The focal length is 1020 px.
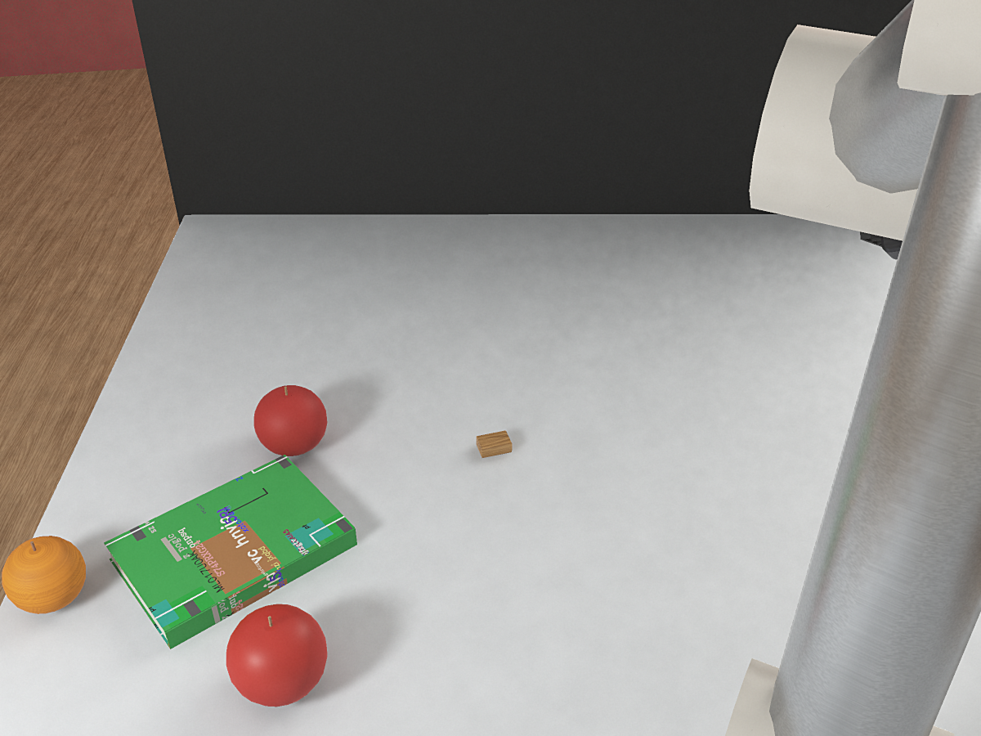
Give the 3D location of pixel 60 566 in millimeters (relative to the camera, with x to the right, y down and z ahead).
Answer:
(-381, 176, 903)

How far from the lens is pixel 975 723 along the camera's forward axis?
84.2 cm

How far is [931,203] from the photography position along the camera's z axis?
41.4 centimetres

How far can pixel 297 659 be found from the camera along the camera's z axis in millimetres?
816

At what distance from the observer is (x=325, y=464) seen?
1.09 metres

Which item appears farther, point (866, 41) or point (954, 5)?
point (866, 41)

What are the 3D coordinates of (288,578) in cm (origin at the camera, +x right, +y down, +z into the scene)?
(-19.0, 19.7, 95.5)

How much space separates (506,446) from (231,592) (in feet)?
1.07

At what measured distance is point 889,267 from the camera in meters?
1.40

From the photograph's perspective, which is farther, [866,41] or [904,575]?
[866,41]

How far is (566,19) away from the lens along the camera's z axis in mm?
1340

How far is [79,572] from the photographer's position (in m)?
0.92

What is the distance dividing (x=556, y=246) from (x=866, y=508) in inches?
39.36

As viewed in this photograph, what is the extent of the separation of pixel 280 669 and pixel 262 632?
34 millimetres

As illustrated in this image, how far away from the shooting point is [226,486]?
102.8 centimetres

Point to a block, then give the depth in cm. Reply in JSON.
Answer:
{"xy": [494, 444], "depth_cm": 109.1}

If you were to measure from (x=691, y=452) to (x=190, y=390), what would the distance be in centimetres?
57.6

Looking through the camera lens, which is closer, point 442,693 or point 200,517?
point 442,693
